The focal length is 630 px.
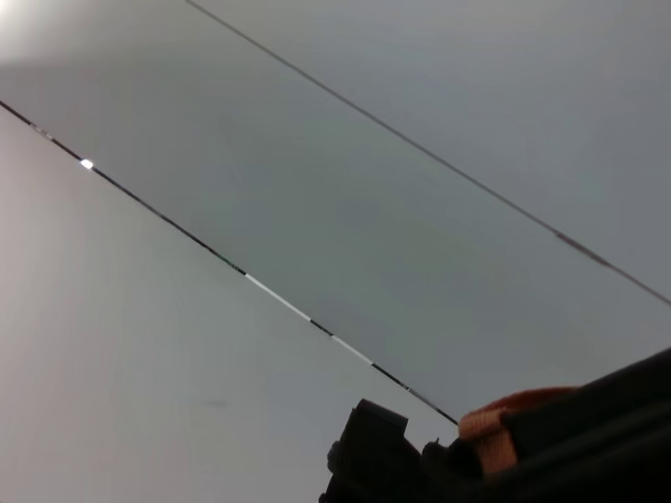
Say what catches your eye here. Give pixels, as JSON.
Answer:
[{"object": "bag", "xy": [608, 418]}, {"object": "orange handle", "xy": [503, 418]}]

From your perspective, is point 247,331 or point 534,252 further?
point 247,331

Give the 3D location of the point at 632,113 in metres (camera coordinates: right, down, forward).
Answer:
(0.200, -0.096, 0.443)

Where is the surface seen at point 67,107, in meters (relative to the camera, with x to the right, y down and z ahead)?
(-0.375, -0.199, 0.875)

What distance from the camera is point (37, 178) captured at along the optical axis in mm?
928

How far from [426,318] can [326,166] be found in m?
0.218

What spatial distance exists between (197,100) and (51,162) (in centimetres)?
35.9

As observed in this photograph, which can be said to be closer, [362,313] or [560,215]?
[560,215]

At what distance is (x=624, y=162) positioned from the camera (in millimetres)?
472

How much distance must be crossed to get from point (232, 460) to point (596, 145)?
0.569 m

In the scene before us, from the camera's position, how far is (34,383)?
0.800 meters

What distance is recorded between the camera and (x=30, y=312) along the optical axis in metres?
0.837

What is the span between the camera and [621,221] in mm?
508

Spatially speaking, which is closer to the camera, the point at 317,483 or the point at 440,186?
the point at 440,186

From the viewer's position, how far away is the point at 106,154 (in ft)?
2.955

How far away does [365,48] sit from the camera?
1.750 ft

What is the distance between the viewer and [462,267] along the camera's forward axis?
0.649 meters

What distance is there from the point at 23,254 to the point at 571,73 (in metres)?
0.739
